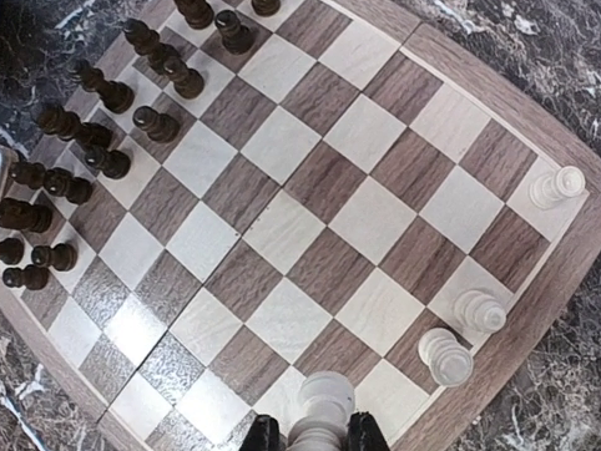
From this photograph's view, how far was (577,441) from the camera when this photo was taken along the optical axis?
19.4cm

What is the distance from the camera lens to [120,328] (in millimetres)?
211

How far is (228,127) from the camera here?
0.691ft

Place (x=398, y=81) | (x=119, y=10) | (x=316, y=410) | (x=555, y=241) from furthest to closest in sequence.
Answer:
(x=119, y=10) → (x=398, y=81) → (x=555, y=241) → (x=316, y=410)

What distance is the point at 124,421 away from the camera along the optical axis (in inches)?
8.12

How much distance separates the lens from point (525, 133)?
0.186 m

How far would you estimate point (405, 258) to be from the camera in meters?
0.191

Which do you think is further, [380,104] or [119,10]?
[119,10]

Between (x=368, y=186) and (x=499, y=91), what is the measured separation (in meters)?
0.083

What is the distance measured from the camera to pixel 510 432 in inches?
7.94

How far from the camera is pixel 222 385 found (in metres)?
0.199

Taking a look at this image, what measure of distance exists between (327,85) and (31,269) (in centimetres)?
19.3

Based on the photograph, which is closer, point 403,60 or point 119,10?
point 403,60

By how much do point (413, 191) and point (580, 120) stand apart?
0.399ft

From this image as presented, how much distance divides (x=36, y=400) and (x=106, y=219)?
152mm

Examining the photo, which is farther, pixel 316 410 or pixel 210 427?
pixel 210 427

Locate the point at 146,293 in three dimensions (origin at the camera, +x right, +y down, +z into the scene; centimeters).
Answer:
(-8.0, 3.5, 21.0)

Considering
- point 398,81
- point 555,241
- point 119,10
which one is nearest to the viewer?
point 555,241

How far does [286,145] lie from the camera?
0.205 metres

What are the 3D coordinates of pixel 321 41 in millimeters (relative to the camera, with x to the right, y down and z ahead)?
(10, -95, 207)

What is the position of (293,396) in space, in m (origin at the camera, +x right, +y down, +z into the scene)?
(-0.004, 0.082, 0.193)

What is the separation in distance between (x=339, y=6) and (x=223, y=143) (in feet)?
0.316

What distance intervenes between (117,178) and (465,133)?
0.181 m
